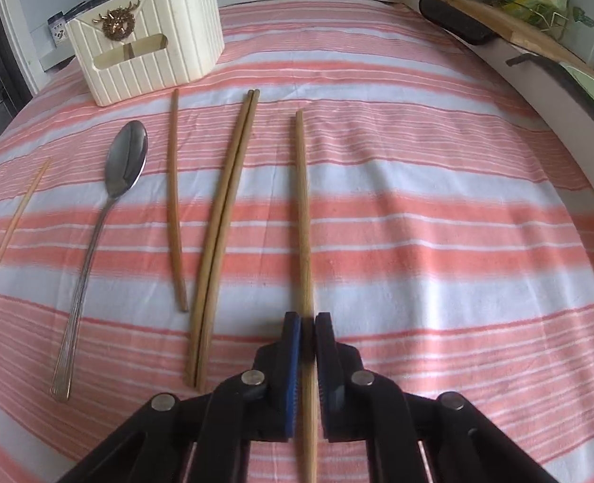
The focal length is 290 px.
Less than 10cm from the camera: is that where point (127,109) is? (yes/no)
no
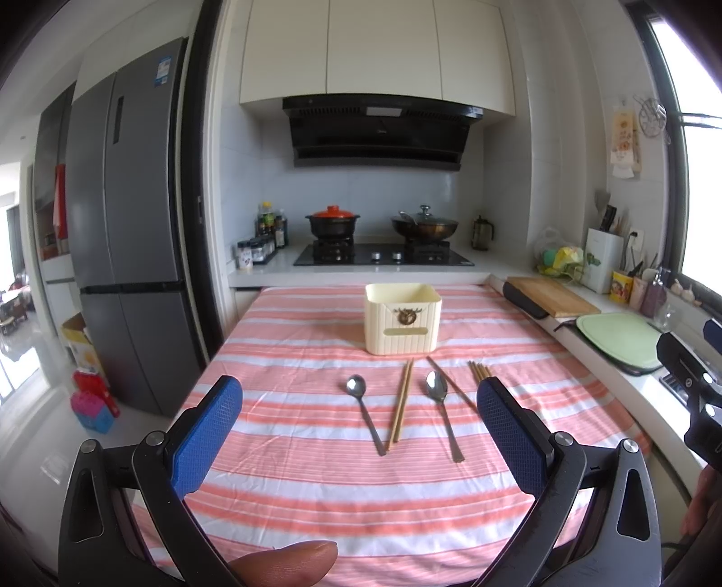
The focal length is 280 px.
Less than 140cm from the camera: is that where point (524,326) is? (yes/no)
yes
